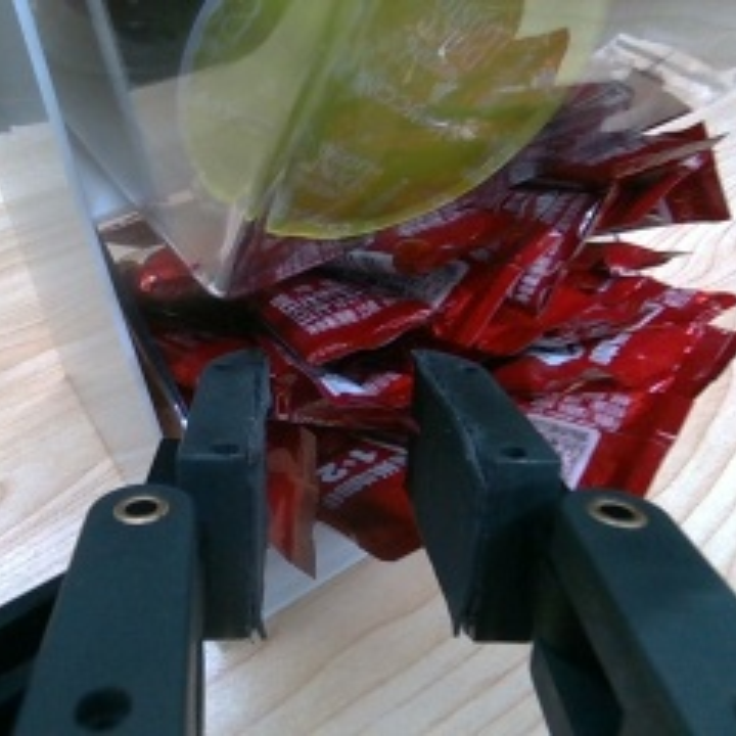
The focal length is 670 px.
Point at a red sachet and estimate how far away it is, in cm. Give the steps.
Location: (366, 510)
Edges: (320, 496), (406, 496)
Apparent size = 406 - 320 = 86 px
Real size ≈ 1.3 cm
Distance = focal length * real size / apparent size = 670 * 1.3 / 86 = 10.1 cm
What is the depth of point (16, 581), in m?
0.204
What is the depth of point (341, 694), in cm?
18.3
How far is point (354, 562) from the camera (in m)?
0.208
